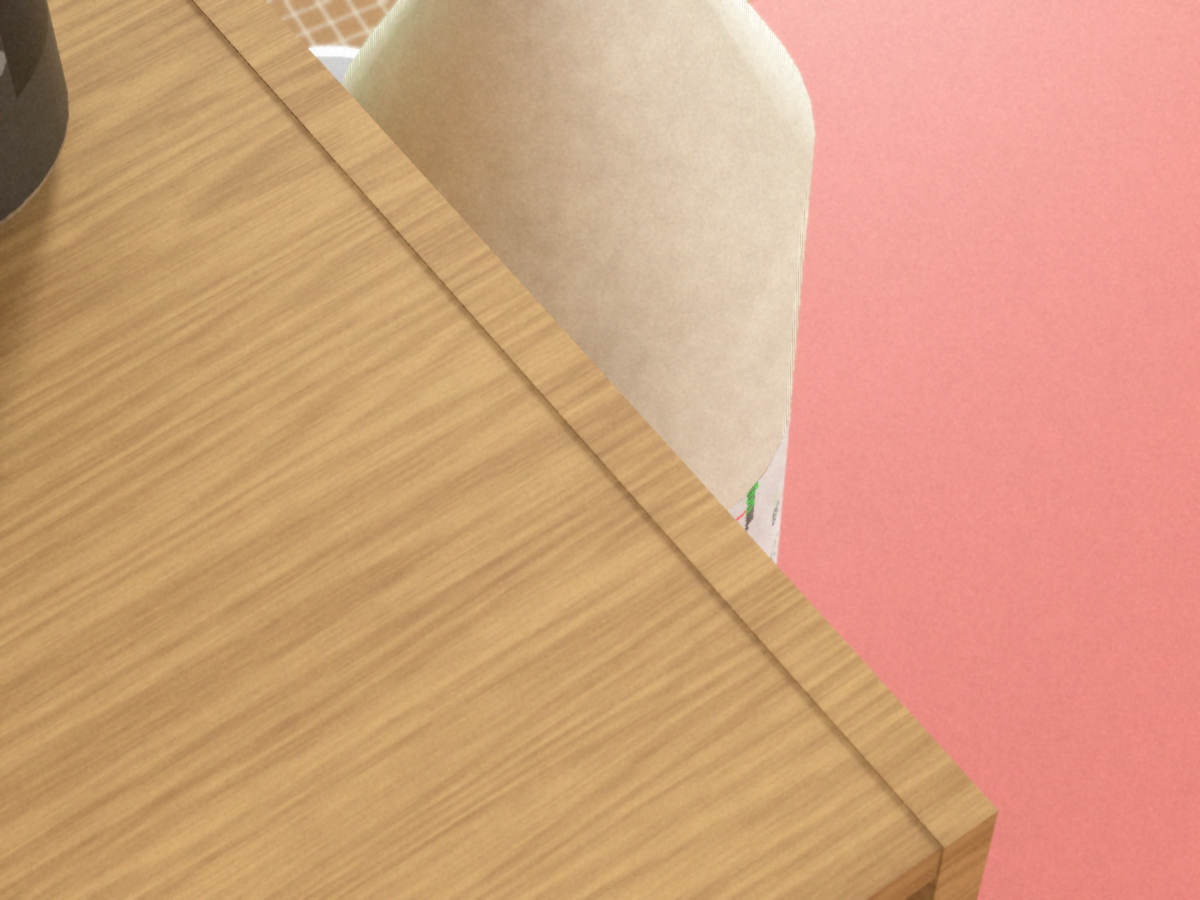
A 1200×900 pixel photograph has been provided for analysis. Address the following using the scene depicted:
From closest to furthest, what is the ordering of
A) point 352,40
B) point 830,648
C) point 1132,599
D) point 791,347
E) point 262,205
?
point 830,648 < point 262,205 < point 791,347 < point 1132,599 < point 352,40

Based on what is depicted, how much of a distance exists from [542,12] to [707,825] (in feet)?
0.539

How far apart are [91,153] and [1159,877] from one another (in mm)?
372

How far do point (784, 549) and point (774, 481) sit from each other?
0.162m

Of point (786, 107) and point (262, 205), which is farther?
point (786, 107)

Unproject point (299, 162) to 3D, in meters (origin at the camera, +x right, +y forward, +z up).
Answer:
(-0.044, 0.428, 0.042)

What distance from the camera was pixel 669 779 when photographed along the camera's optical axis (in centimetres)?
37.1

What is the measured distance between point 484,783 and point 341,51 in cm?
39.0

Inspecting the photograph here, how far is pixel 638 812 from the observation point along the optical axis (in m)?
0.368

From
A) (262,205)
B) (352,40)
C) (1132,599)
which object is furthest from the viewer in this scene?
(352,40)

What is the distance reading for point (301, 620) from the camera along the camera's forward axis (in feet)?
1.260

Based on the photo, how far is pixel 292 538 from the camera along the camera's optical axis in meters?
0.391

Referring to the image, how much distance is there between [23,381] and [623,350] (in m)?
0.136

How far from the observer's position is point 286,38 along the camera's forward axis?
1.447ft

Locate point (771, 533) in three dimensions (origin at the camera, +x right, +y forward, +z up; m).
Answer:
(0.036, 0.610, -0.017)

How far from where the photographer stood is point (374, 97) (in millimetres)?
511

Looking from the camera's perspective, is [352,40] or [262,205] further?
[352,40]

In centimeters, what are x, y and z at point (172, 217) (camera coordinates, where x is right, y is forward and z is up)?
(-6.2, 42.2, 3.4)

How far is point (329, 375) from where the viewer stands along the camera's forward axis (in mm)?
406

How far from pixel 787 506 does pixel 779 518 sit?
0.143m

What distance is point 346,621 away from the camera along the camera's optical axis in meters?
0.384

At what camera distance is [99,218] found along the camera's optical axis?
1.385 feet
